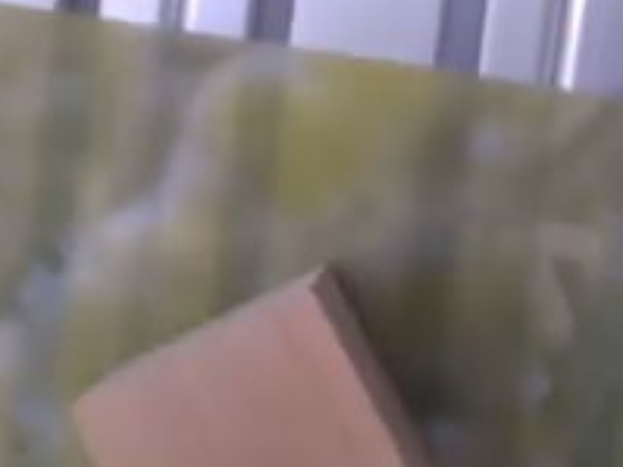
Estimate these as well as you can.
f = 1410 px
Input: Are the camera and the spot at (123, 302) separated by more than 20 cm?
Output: Yes.
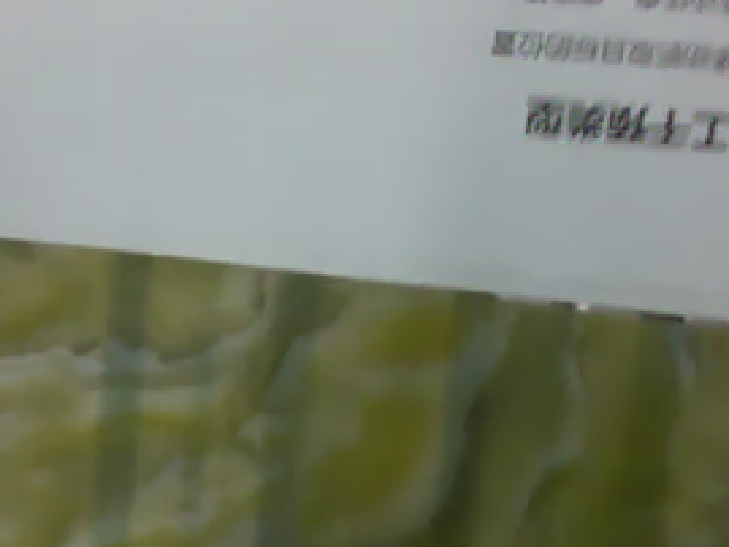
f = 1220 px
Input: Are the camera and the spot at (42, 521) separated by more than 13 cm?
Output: Yes.
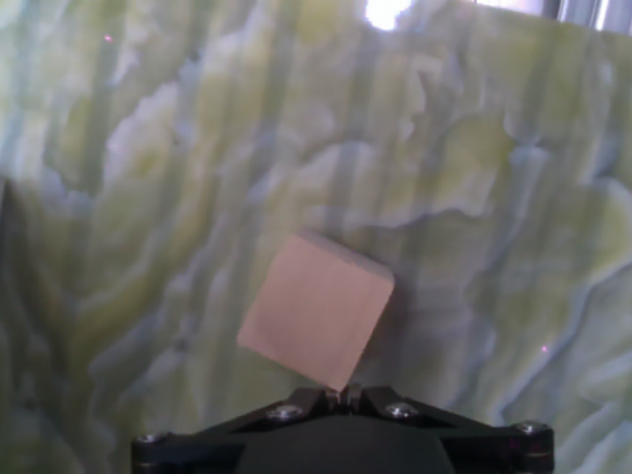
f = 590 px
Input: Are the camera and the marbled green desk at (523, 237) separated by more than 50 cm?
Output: No.
